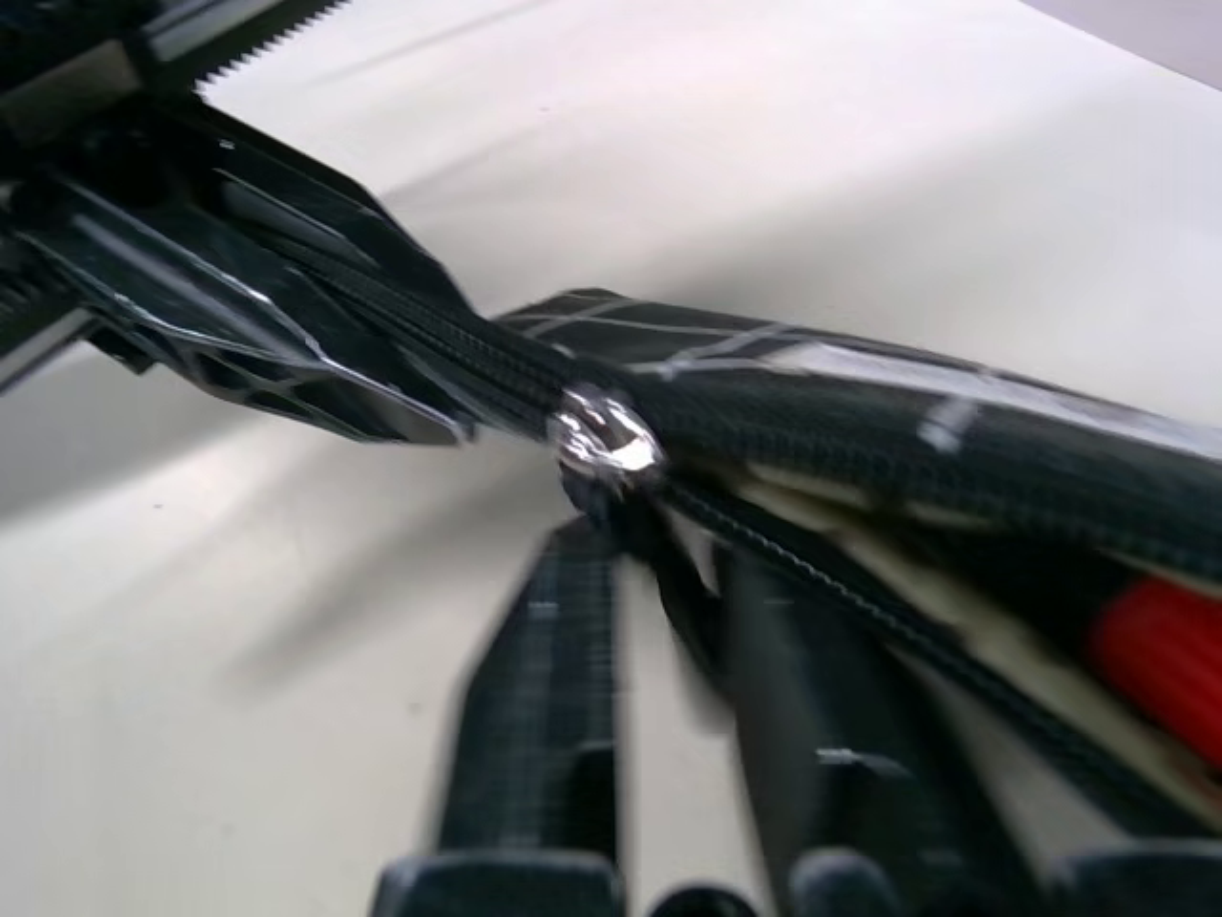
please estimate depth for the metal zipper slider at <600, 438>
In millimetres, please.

~81 millimetres.

